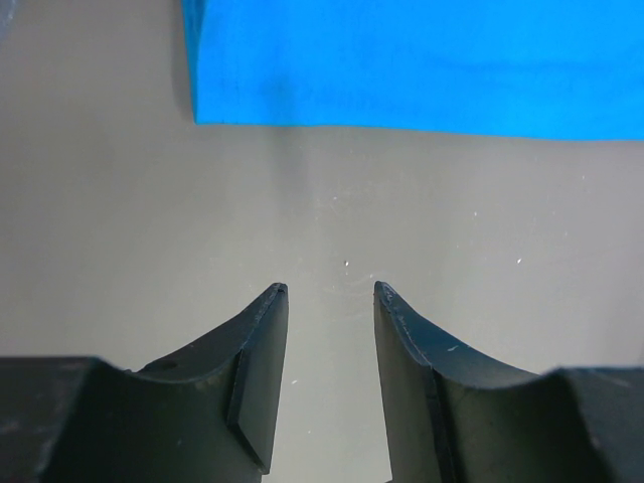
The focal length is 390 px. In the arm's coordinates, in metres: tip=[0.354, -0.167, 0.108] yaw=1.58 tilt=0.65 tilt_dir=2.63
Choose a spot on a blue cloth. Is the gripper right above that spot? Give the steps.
Blue cloth: pixel (506, 67)
Spot straight below the gripper: (275, 229)
Gap right in the picture ≈ 0.148 m
Gap up in the picture ≈ 0.092 m
Picture right, in the arm's axes = (cos(yaw), sin(yaw)) = (cos(1.58), sin(1.58)) = (-0.009, 1.000)
Picture up, in the arm's axes = (-sin(yaw), cos(yaw)) = (-1.000, -0.009)
Move = gap right × picture right + gap up × picture up = 0.148 × (-0.009, 1.000) + 0.092 × (-1.000, -0.009) = (-0.093, 0.147) m
Target = tip + move = (0.354, -0.167) + (-0.093, 0.147) = (0.261, -0.020) m
Length of the move = √((-0.093)² + 0.147²) = 0.174 m
Lined up (within 0.02 m)? 0.174 ≥ 0.02, so no
